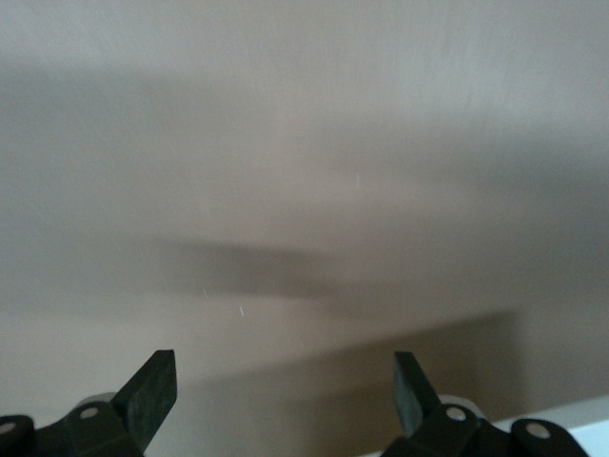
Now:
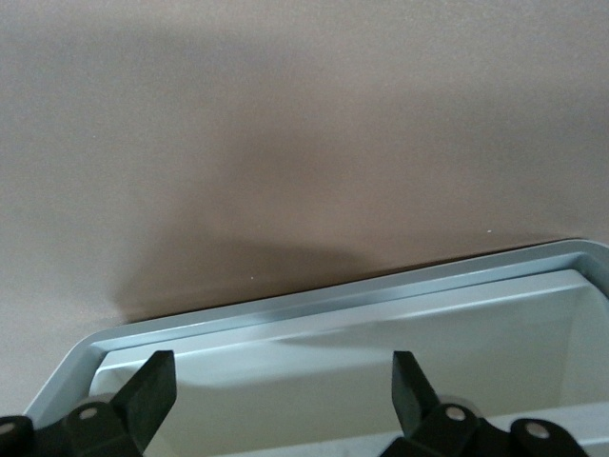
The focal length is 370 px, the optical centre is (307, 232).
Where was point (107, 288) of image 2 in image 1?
out of view
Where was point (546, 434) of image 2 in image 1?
on the gripper
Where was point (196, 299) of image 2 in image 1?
out of view
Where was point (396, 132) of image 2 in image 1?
hidden
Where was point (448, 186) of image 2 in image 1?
hidden
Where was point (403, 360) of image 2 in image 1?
on the gripper
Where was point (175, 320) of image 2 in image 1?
out of view
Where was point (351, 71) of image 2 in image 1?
hidden
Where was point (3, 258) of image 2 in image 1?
out of view
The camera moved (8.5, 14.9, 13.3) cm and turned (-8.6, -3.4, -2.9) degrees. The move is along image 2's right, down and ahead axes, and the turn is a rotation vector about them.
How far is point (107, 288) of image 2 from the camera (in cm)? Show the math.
Match in image 1: out of view, so can't triangulate
Depth ≈ 20.9 cm
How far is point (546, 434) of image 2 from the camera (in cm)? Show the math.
Match in image 1: it moves with the camera, so can't triangulate
Depth ≈ 9.2 cm
